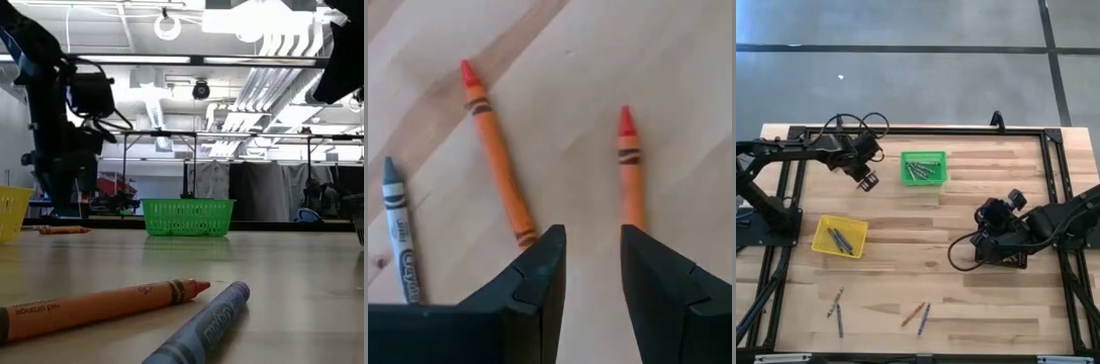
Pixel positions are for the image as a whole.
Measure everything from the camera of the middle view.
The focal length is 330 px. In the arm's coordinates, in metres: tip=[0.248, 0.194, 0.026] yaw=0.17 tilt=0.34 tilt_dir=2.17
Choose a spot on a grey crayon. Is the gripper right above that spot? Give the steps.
Grey crayon: pixel (400, 227)
Spot straight below the gripper: (601, 225)
Offset right in the image ≈ -0.092 m
Offset up in the image ≈ -0.002 m
Image right, in the arm's axes = (cos(yaw), sin(yaw)) = (cos(0.17), sin(0.17)) = (0.986, 0.169)
Image up, in the arm's axes = (-sin(yaw), cos(yaw)) = (-0.169, 0.986)
Move = offset right × image right + offset up × image up = -0.092 × (0.986, 0.169) + (-0.002) × (-0.169, 0.986) = (-0.090, -0.018) m
Goal = tip + move = (0.248, 0.194) + (-0.090, -0.018) = (0.158, 0.176) m
Distance to move = √((-0.090)² + (-0.018)²) = 0.092 m
Lined up (within 0.02 m)? 0.092 ≥ 0.02, so no
